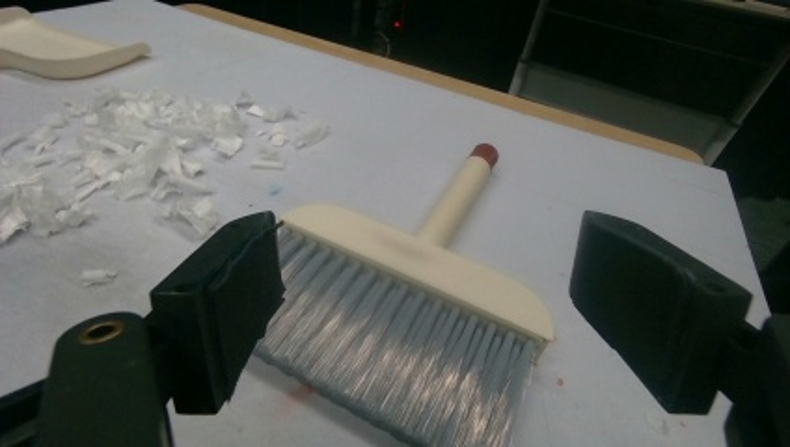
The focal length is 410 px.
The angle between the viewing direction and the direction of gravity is 50 degrees.
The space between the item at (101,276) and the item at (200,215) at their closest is 48mm.
